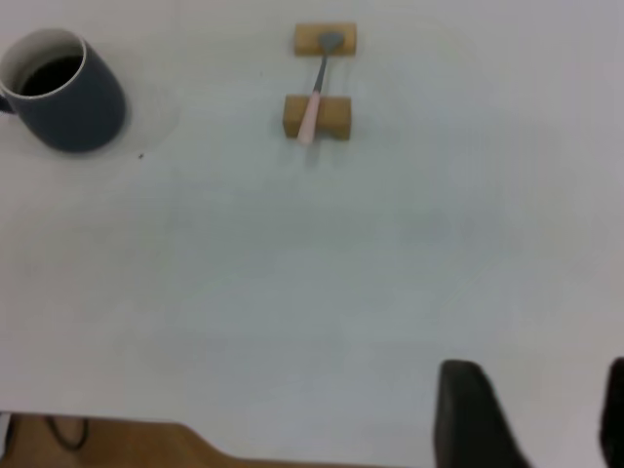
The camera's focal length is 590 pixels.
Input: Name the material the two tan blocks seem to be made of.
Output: Wood
Input: How far back is point <197, 178> relative to point <615, 342>, as seen by the camera?
Output: 9.4 cm
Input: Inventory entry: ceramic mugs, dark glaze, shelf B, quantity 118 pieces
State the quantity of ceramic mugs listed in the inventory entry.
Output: 118 pieces
Input: Order the spoon at pixel <314, 97> and point <603, 367> by distance to the camera: which is closest?
Output: Point <603, 367>
Input: Find out if the cup at pixel <73, 102> is farther than 29 cm from the camera
Output: Yes
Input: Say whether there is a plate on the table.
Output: No, there isn't.
Input: what depth is point <530, 101> at
Output: 59.2 cm
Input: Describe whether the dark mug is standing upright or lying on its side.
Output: The mug is standing upright.
